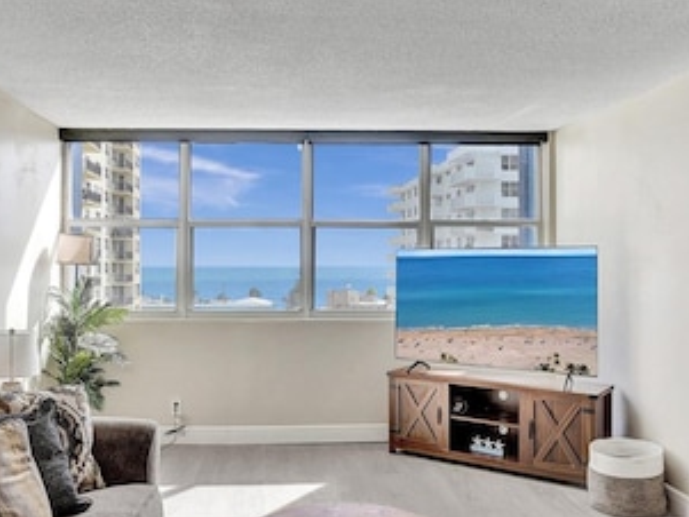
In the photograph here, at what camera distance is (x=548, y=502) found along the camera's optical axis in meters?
4.12

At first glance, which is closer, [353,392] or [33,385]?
[33,385]

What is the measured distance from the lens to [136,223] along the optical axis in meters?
5.38

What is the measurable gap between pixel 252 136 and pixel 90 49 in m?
2.19

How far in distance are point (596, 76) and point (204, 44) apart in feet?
7.18

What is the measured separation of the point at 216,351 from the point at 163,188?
139 cm

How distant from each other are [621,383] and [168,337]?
331 centimetres

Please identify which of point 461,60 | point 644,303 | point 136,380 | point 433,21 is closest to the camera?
point 433,21

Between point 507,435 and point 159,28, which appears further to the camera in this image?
point 507,435

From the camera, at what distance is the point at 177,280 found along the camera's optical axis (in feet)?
17.7

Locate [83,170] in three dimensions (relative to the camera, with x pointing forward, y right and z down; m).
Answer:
(5.37, -2.16, -0.73)

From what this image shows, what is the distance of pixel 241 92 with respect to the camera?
4.06 m

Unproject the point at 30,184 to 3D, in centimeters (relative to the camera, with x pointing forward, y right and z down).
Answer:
(448, -217, -51)

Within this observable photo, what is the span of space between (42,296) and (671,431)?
165 inches

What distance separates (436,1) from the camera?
2635 millimetres

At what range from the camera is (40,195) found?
15.3 feet

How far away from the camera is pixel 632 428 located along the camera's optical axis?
14.5 feet

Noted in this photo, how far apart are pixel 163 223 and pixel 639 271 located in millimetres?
3515

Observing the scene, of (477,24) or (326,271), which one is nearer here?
(477,24)

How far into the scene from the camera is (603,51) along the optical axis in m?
3.36

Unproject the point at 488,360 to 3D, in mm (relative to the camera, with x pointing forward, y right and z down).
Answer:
(4820, 1004, 718)

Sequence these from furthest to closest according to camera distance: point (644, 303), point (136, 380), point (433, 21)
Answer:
point (136, 380) > point (644, 303) > point (433, 21)

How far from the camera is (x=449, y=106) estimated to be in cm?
452
